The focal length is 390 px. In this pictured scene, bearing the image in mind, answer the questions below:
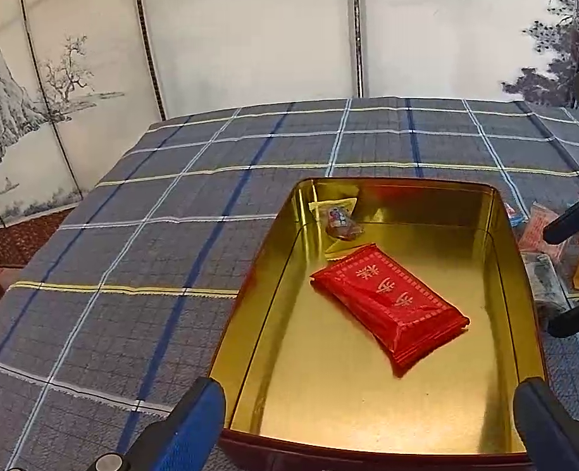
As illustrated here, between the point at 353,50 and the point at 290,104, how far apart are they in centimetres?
21.0

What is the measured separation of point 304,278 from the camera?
311 mm

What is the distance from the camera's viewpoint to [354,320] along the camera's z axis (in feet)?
0.882

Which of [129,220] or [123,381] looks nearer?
[123,381]

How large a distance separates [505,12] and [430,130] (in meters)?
0.402

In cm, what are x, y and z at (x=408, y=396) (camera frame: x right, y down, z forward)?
(6.9, 9.7, 21.2)

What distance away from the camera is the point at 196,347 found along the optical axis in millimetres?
273

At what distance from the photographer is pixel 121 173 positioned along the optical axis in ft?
1.904

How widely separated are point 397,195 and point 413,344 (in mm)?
143

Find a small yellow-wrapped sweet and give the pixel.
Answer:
(340,221)

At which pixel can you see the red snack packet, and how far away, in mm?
(390,305), 255 mm

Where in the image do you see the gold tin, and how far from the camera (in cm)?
(247, 287), 24.7 cm

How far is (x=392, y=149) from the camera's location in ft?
1.589

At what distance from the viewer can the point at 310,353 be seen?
252 millimetres

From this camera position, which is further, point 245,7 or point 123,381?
point 245,7

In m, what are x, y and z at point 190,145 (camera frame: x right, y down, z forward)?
(-0.164, -0.146, 0.611)

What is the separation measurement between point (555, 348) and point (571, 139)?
1.397ft

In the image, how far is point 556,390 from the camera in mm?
187

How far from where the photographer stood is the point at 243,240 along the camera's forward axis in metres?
0.370

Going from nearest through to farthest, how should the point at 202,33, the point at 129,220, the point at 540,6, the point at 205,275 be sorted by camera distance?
the point at 205,275
the point at 129,220
the point at 540,6
the point at 202,33
